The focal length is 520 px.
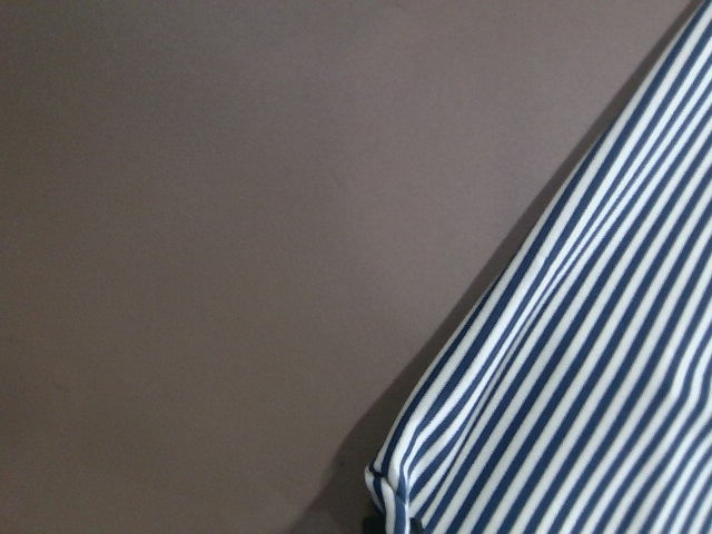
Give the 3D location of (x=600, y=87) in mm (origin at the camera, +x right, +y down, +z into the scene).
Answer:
(87, -65, 184)

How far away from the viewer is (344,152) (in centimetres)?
17.5

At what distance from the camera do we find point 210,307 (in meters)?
0.17

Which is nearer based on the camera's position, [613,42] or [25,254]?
[25,254]

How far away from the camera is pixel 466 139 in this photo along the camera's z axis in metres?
0.18

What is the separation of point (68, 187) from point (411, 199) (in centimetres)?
11.2

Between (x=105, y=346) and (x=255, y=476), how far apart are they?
63 millimetres

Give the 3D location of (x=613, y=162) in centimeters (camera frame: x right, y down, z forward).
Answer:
(9.0, -3.7, 18.0)

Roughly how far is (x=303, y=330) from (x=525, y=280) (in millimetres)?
76

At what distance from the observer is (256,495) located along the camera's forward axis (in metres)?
0.16

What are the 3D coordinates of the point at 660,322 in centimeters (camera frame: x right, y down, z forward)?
(10.3, 1.8, 17.5)

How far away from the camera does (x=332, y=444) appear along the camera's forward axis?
0.17 m

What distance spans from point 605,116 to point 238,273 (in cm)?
13.9

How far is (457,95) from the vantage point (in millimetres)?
180

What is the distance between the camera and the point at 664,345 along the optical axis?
0.572ft

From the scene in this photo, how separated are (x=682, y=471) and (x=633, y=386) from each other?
32mm

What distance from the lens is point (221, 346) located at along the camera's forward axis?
0.17 meters

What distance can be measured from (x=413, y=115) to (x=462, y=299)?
0.07 metres

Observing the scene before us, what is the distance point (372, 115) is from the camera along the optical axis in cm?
17.7
